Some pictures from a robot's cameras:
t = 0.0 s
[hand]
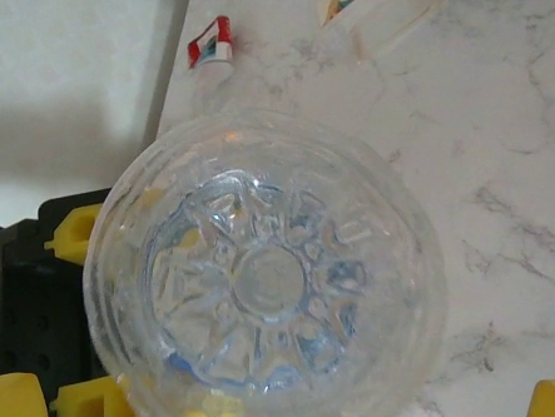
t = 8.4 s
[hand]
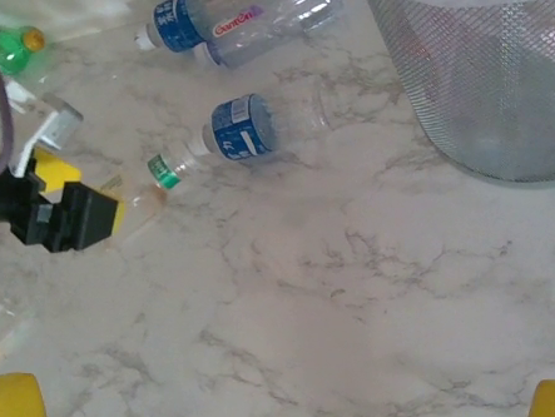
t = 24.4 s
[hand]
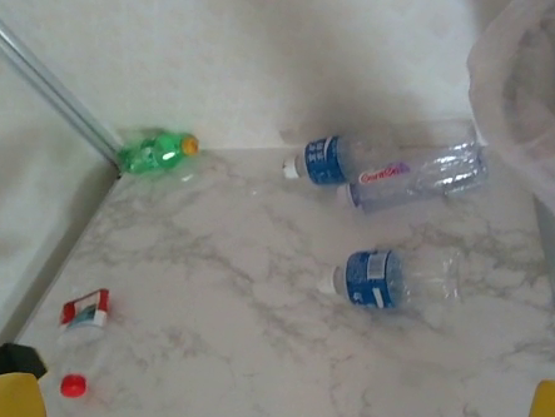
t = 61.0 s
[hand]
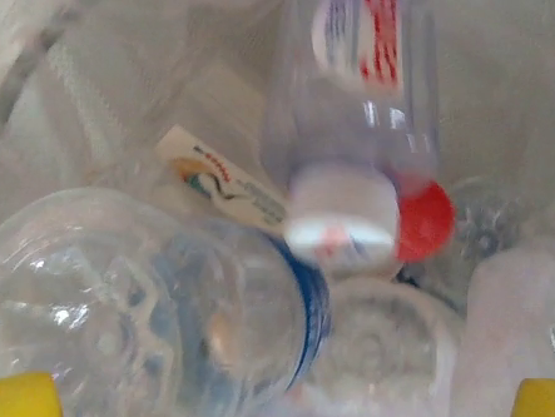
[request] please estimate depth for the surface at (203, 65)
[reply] 0.266 m
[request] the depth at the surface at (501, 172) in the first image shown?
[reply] 0.331 m
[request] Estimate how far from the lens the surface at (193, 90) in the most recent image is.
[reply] 0.264 m
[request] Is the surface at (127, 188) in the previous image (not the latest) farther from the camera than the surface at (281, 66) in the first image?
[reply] yep
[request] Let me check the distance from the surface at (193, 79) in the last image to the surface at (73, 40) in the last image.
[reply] 0.066 m
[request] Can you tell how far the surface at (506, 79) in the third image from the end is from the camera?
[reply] 0.287 m
